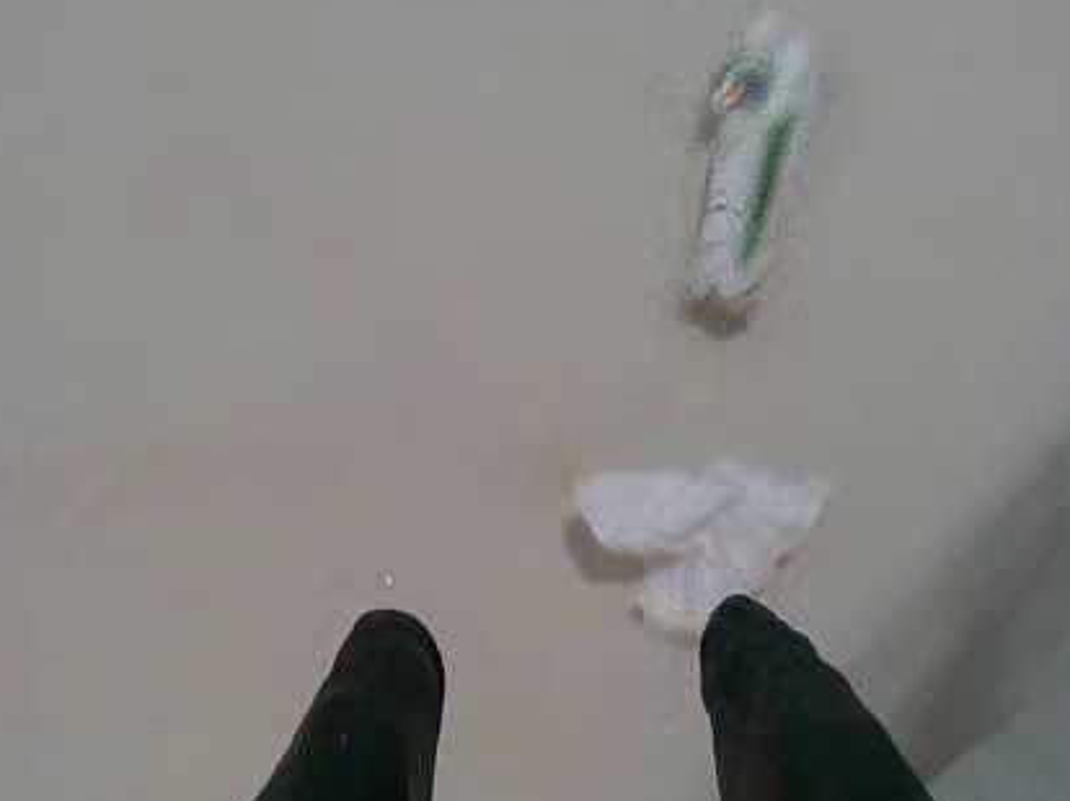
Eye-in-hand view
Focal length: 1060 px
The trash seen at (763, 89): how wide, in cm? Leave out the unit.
2.7
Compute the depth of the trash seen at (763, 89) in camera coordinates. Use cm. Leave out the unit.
38.9
